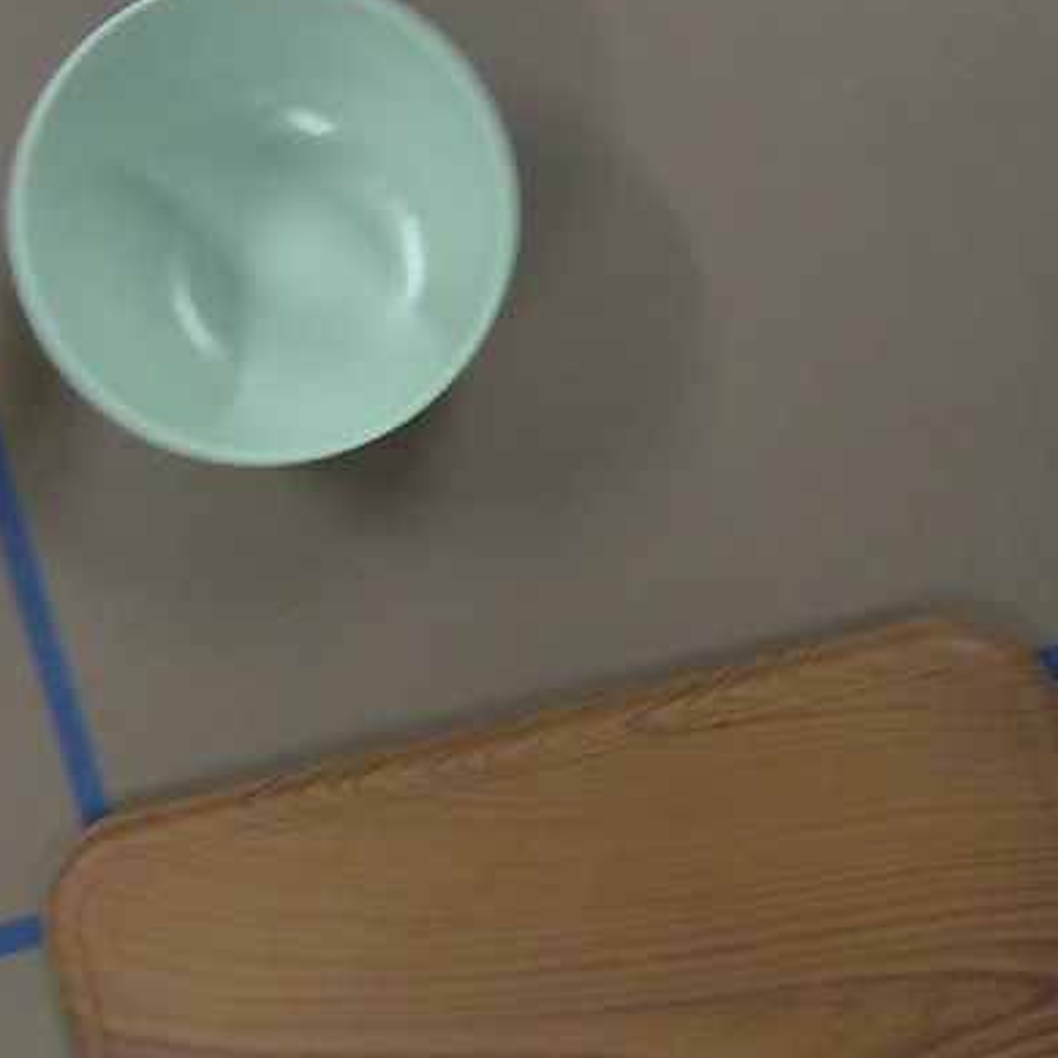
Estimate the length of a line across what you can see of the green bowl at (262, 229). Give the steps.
Real size ~ 13.6 cm
Edge pixels: (9, 216), (518, 216)
Apparent size = 518 - 9 = 509 px
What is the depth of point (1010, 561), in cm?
36.1
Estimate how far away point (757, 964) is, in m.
0.352
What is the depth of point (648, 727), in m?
0.358
